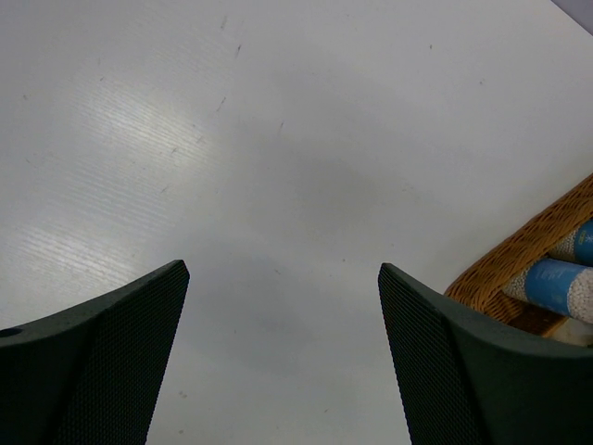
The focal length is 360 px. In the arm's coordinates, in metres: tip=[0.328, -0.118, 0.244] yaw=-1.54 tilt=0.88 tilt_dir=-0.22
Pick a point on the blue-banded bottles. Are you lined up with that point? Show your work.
Blue-banded bottles: pixel (561, 283)
Where the gripper would land, going straight down: (227, 233)
Error right in the picture: about 0.341 m
Error up in the picture: about -0.052 m
Picture right, in the arm's axes = (cos(yaw), sin(yaw)) = (cos(-1.54), sin(-1.54)) = (0.031, -1.000)
Picture up, in the arm's axes = (-sin(yaw), cos(yaw)) = (1.000, 0.031)
Move = error right * picture right + error up * picture up = 0.341 * (0.031, -1.000) + (-0.052) * (1.000, 0.031) = (-0.041, -0.343) m
Target = tip + move = (0.328, -0.118) + (-0.041, -0.343) = (0.287, -0.461) m
Distance to move = sqrt((-0.041)^2 + (-0.343)^2) = 0.345 m
Lined up (within 0.02 m)? 0.345 >= 0.02, so no
